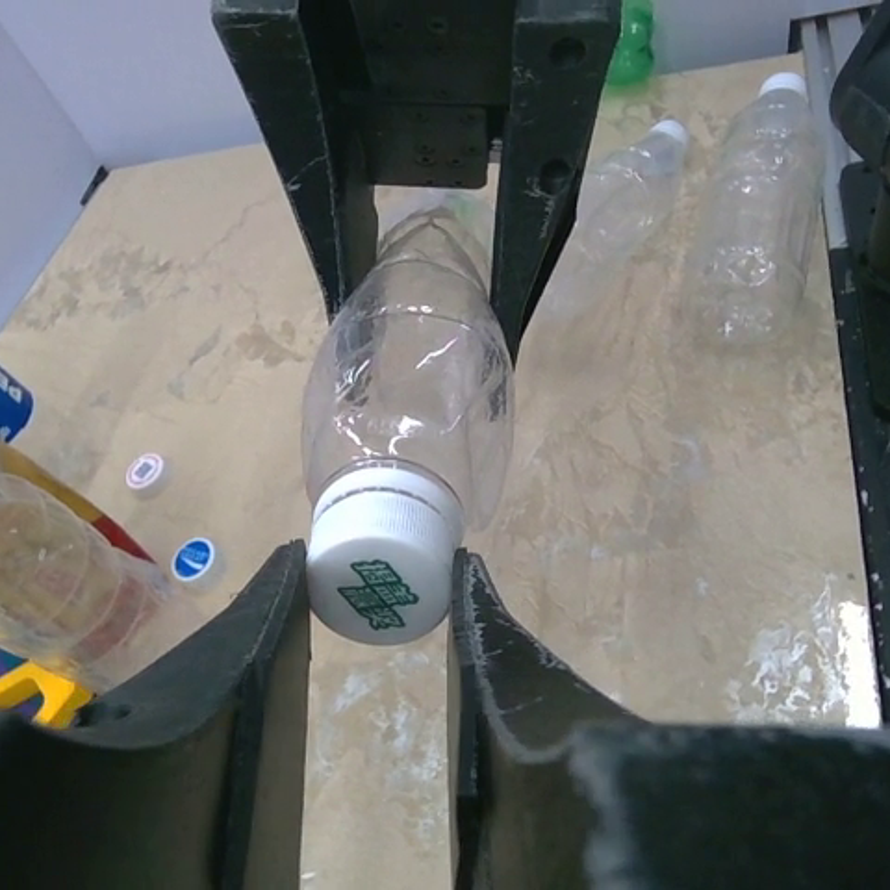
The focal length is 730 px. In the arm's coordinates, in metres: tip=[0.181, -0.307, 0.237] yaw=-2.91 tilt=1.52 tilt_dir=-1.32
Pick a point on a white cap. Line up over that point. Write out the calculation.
White cap: at (390, 527)
Spot straight below the gripper: (379, 570)
Offset right in the picture ≈ 0.009 m
Offset up in the picture ≈ -0.002 m
Picture right, in the arm's axes = (cos(yaw), sin(yaw)) = (cos(-2.91), sin(-2.91)) = (-0.973, -0.230)
Picture up, in the arm's axes = (-sin(yaw), cos(yaw)) = (0.230, -0.973)
Move = offset right × picture right + offset up × picture up = 0.009 × (-0.973, -0.230) + (-0.002) × (0.230, -0.973) = (-0.009, 0.000) m
Goal = tip + move = (0.181, -0.307) + (-0.009, 0.000) = (0.172, -0.307) m
Length of the move = √((-0.009)² + 0.000²) = 0.009 m
Lined up to begin with (within 0.02 m)? 0.009 < 0.02, so yes
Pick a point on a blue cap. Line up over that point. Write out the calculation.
Blue cap: at (195, 555)
Spot straight below the gripper: (379, 570)
Offset right in the picture ≈ -0.202 m
Offset up in the picture ≈ 0.150 m
Picture right, in the arm's axes = (cos(yaw), sin(yaw)) = (cos(-2.91), sin(-2.91)) = (-0.973, -0.230)
Picture up, in the arm's axes = (-sin(yaw), cos(yaw)) = (0.230, -0.973)
Move = offset right × picture right + offset up × picture up = -0.202 × (-0.973, -0.230) + 0.150 × (0.230, -0.973) = (0.231, -0.099) m
Goal = tip + move = (0.181, -0.307) + (0.231, -0.099) = (0.412, -0.406) m
Length of the move = √(0.231² + (-0.099)²) = 0.251 m
Lined up to begin with (within 0.02 m)? 0.251 ≥ 0.02, so no
